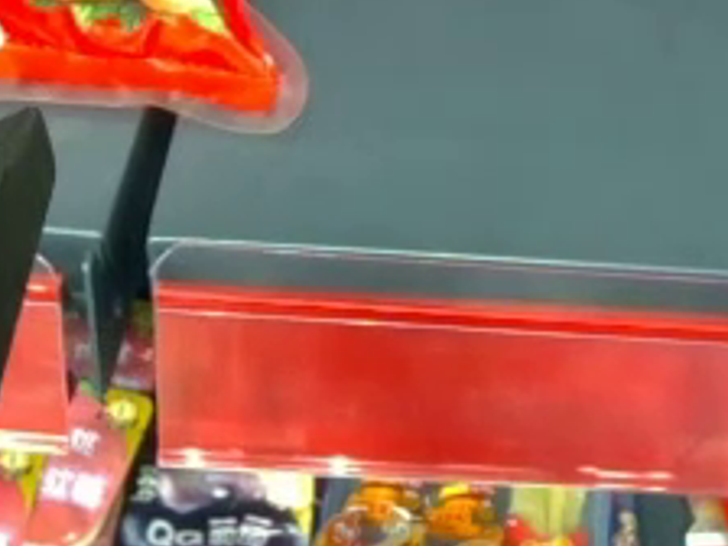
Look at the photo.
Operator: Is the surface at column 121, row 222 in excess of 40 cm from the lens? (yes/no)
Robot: No.
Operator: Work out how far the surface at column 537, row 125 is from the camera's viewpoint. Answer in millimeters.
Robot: Around 223 mm.
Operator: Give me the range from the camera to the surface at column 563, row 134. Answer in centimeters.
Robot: Around 22.1 cm.
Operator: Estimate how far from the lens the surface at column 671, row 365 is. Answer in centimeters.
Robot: Around 20.5 cm.
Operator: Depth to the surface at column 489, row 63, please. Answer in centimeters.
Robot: Around 23.5 cm.
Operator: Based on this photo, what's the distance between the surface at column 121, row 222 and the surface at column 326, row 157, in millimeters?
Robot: Around 43 mm.
